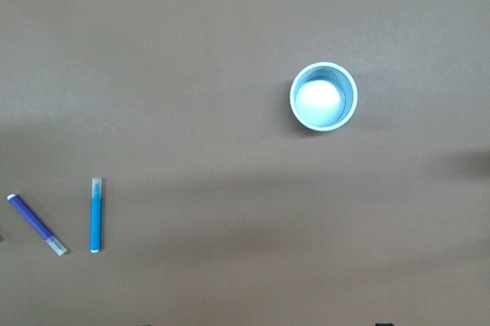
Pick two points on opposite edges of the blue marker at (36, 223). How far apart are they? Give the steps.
Real size: about 13.3 cm
Edges: (10, 195), (63, 253)
Size in the image = sqrt((63 - 10)^2 + (253 - 195)^2) = 79 px
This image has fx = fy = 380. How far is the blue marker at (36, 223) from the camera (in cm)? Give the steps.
Distance = focal length * real size / size in the image = 380 * 13.3 / 79 = 64.0 cm
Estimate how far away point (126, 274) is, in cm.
66.6
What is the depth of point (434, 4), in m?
0.559
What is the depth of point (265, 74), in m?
0.589
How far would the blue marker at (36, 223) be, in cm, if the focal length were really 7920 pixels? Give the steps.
Distance = focal length * real size / size in the image = 7920 * 13.3 / 79 = 1333.4 cm
